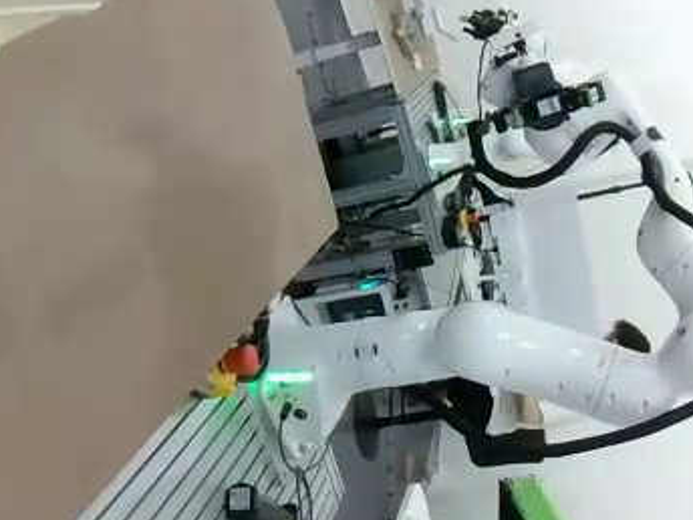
Question: What's the distance to the spot at column 228, row 518 from the camera position?
Answer: 101.4 centimeters

Question: What is the depth value of the spot at column 176, row 450?
Answer: 96.8 centimeters

Question: The spot at column 236, row 446 — depth?
Answer: 108.8 centimeters

Question: Estimate, in the real 3D scene, the distance from the spot at column 236, row 446 to the spot at column 176, row 450.
Answer: 13.9 centimeters

Question: What is the distance between the camera and the spot at column 41, row 510?
Answer: 53.0 centimeters

Question: Looking at this photo, what's the depth of the spot at column 373, row 339?
Answer: 110.2 centimeters

Question: What is the depth value of the spot at column 561, row 305?
Answer: 241.0 centimeters

